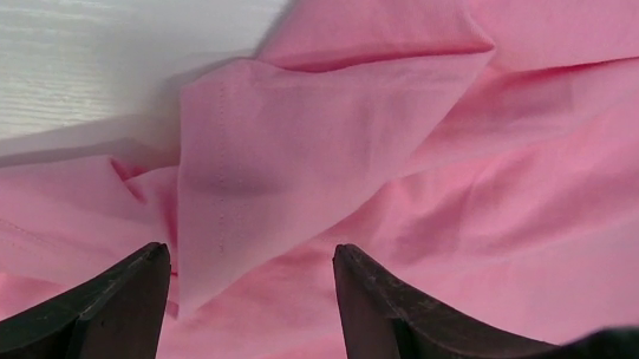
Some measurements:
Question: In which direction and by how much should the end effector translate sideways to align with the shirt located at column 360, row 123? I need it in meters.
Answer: 0.040 meters to the right

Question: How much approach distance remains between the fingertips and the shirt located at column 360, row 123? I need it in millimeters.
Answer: roughly 48 millimeters

